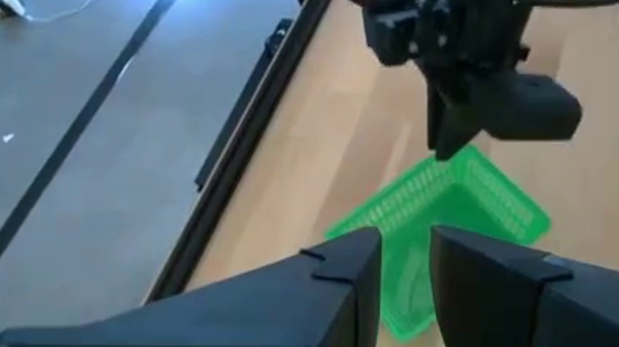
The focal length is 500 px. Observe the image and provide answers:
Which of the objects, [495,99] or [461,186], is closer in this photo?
[495,99]

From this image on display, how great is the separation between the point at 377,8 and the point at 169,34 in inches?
83.79

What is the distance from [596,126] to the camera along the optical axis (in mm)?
473

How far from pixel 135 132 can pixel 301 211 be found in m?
1.658

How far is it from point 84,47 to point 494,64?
95.06 inches

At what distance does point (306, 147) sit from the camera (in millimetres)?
556

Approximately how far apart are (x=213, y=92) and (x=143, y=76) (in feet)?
1.191

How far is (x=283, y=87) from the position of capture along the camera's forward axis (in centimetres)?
60.6

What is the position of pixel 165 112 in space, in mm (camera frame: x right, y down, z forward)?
(-563, -243, 2046)

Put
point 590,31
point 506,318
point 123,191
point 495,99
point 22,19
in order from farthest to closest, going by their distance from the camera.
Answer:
point 22,19
point 123,191
point 590,31
point 495,99
point 506,318

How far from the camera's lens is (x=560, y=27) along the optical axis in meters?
0.547

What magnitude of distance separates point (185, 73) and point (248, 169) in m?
1.686

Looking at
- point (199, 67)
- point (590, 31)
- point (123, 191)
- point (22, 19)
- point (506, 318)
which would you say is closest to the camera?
point (506, 318)

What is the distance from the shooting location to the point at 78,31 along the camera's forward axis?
2.475 meters

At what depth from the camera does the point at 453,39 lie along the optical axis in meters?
0.324

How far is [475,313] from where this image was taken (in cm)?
7.3

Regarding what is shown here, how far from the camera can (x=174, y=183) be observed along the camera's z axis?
1.831m

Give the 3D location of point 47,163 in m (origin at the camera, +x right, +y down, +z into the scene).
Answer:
(-1.006, -0.039, 2.038)

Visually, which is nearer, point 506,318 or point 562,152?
point 506,318

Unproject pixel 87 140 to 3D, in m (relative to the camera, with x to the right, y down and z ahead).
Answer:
(-0.865, -0.132, 2.059)

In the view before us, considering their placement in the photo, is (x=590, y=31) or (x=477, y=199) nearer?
(x=477, y=199)

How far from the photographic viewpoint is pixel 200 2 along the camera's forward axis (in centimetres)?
237.2

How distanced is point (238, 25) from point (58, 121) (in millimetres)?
842
